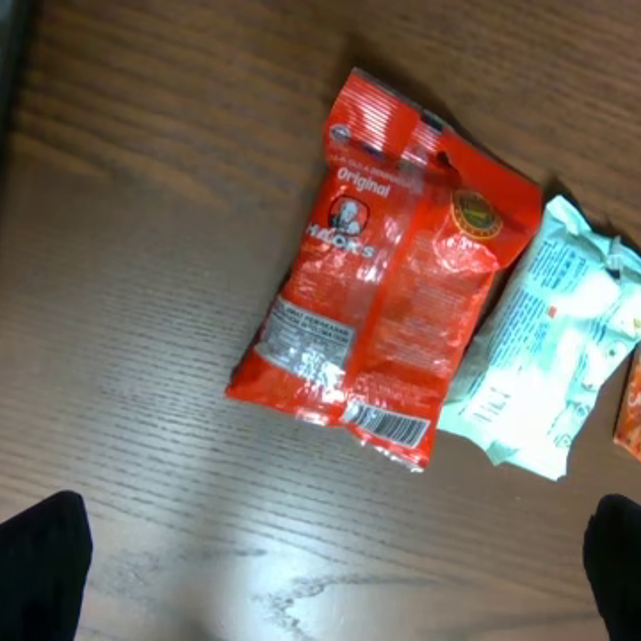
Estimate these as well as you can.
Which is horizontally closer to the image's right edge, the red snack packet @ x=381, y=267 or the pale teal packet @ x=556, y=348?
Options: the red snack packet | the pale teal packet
the pale teal packet
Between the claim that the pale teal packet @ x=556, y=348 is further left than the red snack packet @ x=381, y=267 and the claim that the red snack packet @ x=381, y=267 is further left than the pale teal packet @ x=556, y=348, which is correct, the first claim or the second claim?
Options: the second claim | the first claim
the second claim
